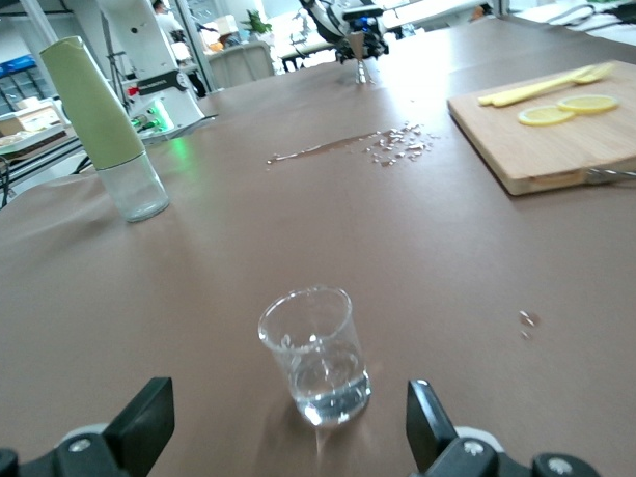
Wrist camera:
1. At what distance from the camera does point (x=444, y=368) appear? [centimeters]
22.4 cm
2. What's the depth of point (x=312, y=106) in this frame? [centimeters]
94.4 cm
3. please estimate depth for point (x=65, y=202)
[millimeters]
762 mm
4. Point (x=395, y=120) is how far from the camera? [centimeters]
66.8 cm
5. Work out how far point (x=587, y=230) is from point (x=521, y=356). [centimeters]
13.6 cm
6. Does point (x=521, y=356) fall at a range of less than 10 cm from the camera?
No
